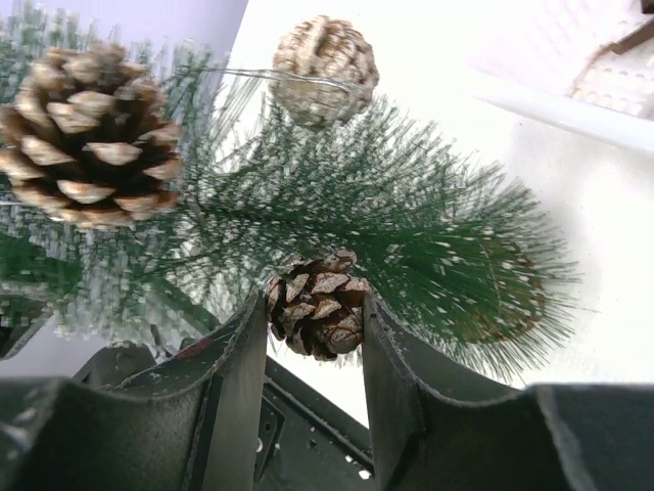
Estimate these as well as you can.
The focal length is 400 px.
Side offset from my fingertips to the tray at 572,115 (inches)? Looks like 4.4 inches right.
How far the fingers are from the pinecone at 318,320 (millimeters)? I'd put it at 16 millimeters.
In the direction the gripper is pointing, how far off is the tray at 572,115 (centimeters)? 7.6 centimeters along the approach axis.
